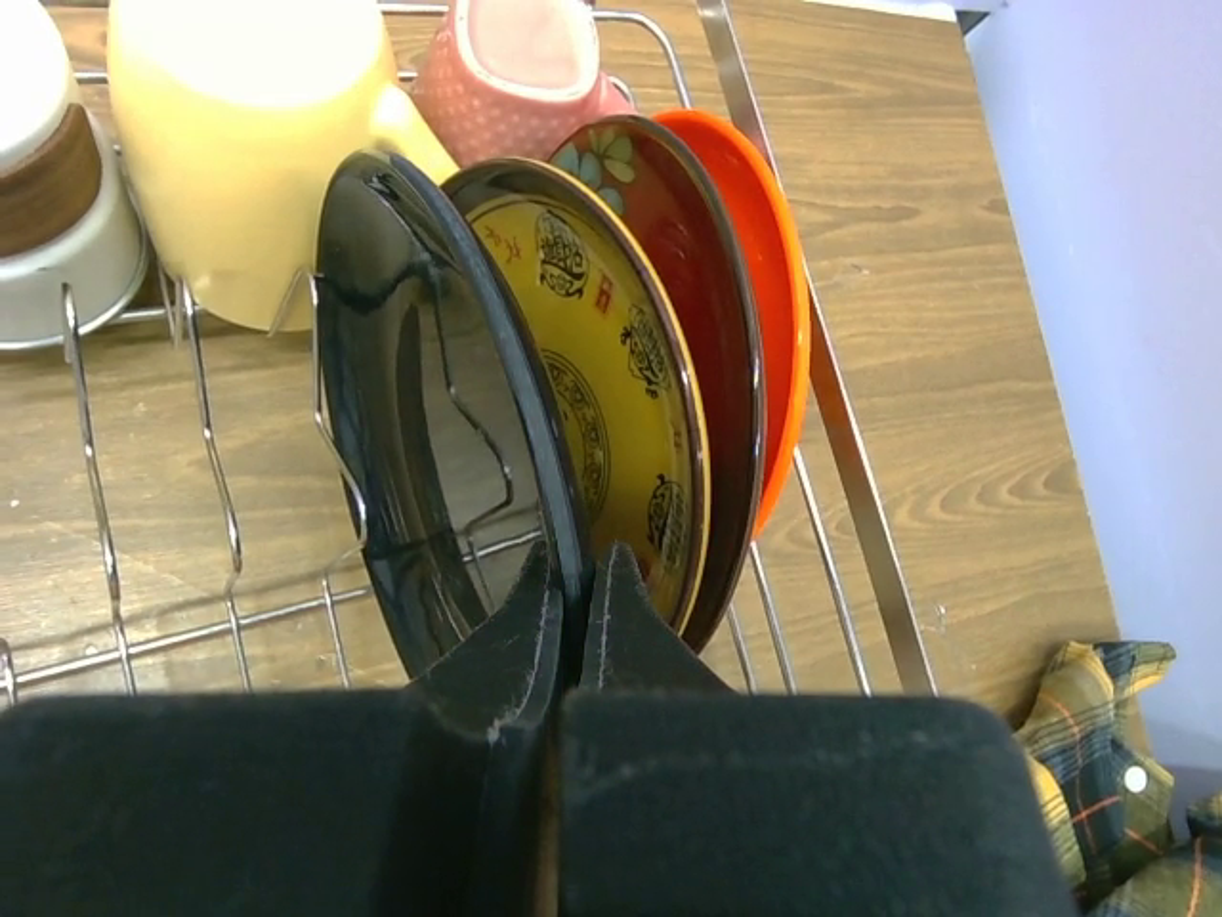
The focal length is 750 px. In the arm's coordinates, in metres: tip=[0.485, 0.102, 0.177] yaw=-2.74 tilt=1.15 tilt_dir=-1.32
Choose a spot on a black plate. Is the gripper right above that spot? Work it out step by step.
Black plate: at (447, 434)
Spot straight below the gripper: (468, 609)
Gap right in the picture ≈ -0.024 m
Gap up in the picture ≈ 0.036 m
Picture right, in the arm's axes = (cos(yaw), sin(yaw)) = (cos(-2.74), sin(-2.74)) = (-0.920, -0.391)
Picture up, in the arm's axes = (-sin(yaw), cos(yaw)) = (0.391, -0.920)
Move = gap right · picture right + gap up · picture up = -0.024 · (-0.920, -0.391) + 0.036 · (0.391, -0.920) = (0.036, -0.024) m
Target = tip + move = (0.485, 0.102) + (0.036, -0.024) = (0.521, 0.078) m
Distance to move = √(0.036² + (-0.024)²) = 0.043 m
Lined up (within 0.02 m)? 0.043 ≥ 0.02, so no
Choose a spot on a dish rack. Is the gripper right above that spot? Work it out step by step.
Dish rack: at (337, 591)
Spot straight below the gripper: (468, 609)
Gap right in the picture ≈ -0.050 m
Gap up in the picture ≈ 0.006 m
Picture right, in the arm's axes = (cos(yaw), sin(yaw)) = (cos(-2.74), sin(-2.74)) = (-0.920, -0.391)
Picture up, in the arm's axes = (-sin(yaw), cos(yaw)) = (0.391, -0.920)
Move = gap right · picture right + gap up · picture up = -0.050 · (-0.920, -0.391) + 0.006 · (0.391, -0.920) = (0.048, 0.014) m
Target = tip + move = (0.485, 0.102) + (0.048, 0.014) = (0.533, 0.116) m
Distance to move = √(0.048² + 0.014²) = 0.050 m
Lined up (within 0.02 m)? 0.050 ≥ 0.02, so no
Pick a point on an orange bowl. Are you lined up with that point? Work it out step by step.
Orange bowl: at (749, 190)
Spot straight below the gripper: (468, 609)
Gap right in the picture ≈ 0.045 m
Gap up in the picture ≈ 0.097 m
Picture right, in the arm's axes = (cos(yaw), sin(yaw)) = (cos(-2.74), sin(-2.74)) = (-0.920, -0.391)
Picture up, in the arm's axes = (-sin(yaw), cos(yaw)) = (0.391, -0.920)
Move = gap right · picture right + gap up · picture up = 0.045 · (-0.920, -0.391) + 0.097 · (0.391, -0.920) = (-0.003, -0.107) m
Target = tip + move = (0.485, 0.102) + (-0.003, -0.107) = (0.482, -0.005) m
Distance to move = √((-0.003)² + (-0.107)²) = 0.107 m
Lined up (within 0.02 m)? 0.107 ≥ 0.02, so no
